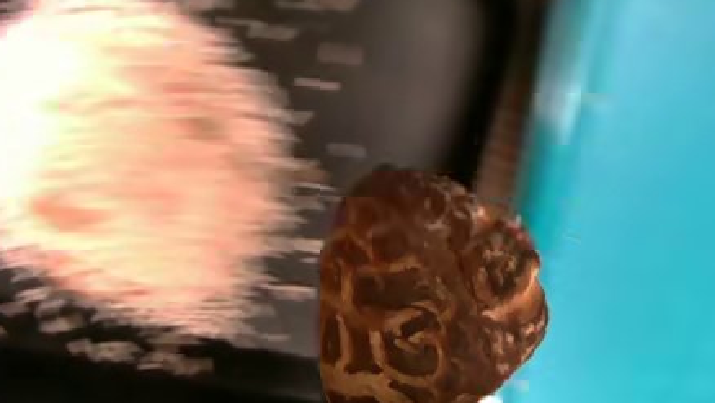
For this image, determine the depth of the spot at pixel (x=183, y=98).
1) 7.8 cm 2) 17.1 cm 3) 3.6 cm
2) 17.1 cm
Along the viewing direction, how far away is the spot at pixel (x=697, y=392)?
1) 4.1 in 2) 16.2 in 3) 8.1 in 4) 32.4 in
3) 8.1 in
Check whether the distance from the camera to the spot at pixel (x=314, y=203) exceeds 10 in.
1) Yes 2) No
2) No
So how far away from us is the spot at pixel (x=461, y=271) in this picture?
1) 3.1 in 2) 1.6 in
1) 3.1 in
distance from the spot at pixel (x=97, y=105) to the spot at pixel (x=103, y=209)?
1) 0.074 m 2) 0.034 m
2) 0.034 m
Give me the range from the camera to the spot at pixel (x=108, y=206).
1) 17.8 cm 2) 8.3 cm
1) 17.8 cm
